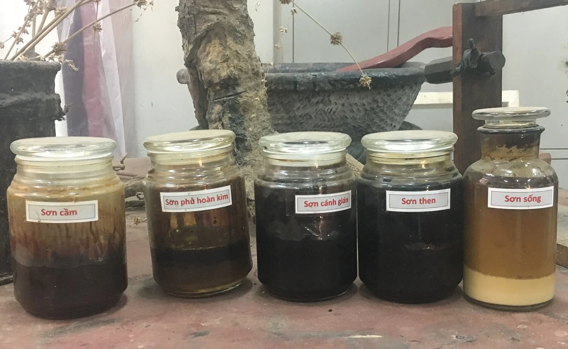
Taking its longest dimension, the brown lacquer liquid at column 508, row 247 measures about 11.6 centimeters.
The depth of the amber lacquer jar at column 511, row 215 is 62.8 centimeters.
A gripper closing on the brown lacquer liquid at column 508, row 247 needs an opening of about 8.3 centimeters.
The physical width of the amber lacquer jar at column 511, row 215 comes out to 8.1 centimeters.
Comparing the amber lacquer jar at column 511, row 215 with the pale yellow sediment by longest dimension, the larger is the amber lacquer jar.
